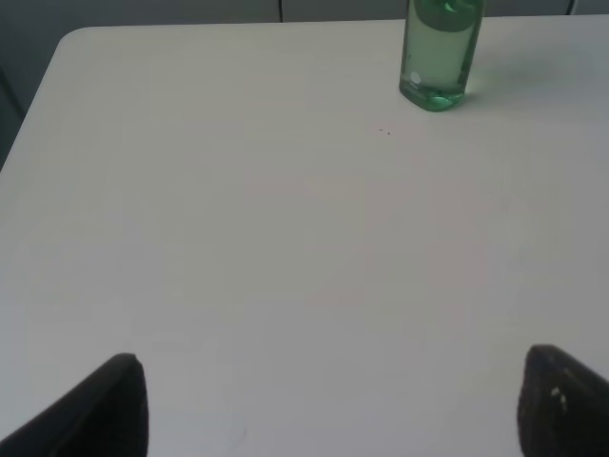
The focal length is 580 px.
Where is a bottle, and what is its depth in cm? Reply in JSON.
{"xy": [442, 28], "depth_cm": 51.2}
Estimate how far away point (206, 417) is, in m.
0.38
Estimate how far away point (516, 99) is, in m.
0.58
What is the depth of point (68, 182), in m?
0.52
